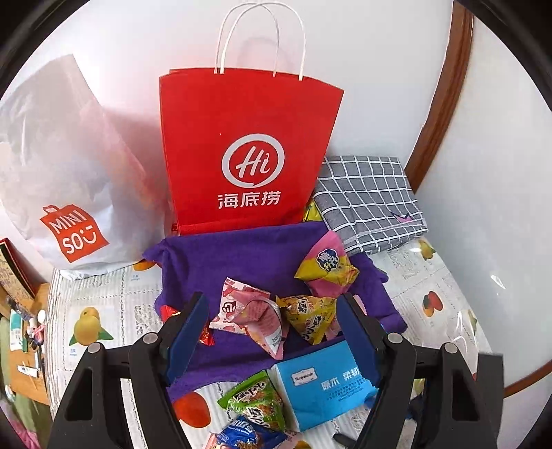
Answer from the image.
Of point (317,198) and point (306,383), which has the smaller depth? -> Point (306,383) is nearer.
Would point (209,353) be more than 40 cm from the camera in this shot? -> nope
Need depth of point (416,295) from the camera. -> Approximately 35.4 cm.
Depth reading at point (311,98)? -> Roughly 21.6 cm from the viewpoint.
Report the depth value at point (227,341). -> 25.1 cm or so.
